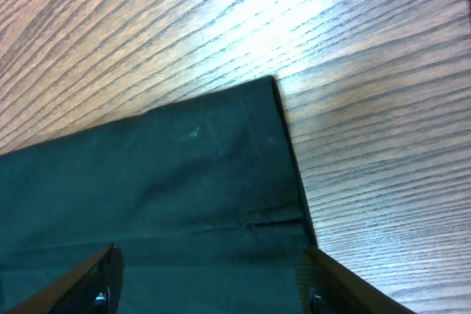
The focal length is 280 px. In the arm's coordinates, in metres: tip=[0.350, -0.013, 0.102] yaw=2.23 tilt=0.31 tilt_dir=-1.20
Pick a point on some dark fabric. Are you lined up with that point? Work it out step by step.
Dark fabric: pixel (171, 183)
Where the gripper would land: (256, 157)
Gap right in the picture ~ -0.064 m
Gap up in the picture ~ -0.030 m
Picture right, in the arm's axes = (cos(yaw), sin(yaw)) = (cos(2.23), sin(2.23)) = (-0.612, 0.790)
Picture up, in the arm's axes = (-sin(yaw), cos(yaw)) = (-0.790, -0.612)
Move = gap right * picture right + gap up * picture up = -0.064 * (-0.612, 0.790) + (-0.030) * (-0.790, -0.612) = (0.063, -0.032) m
Target = tip + move = (0.350, -0.013) + (0.063, -0.032) = (0.413, -0.045) m
Distance to move = sqrt(0.063**2 + (-0.032)**2) = 0.071 m
Lined up (within 0.02 m)? 0.071 >= 0.02, so no
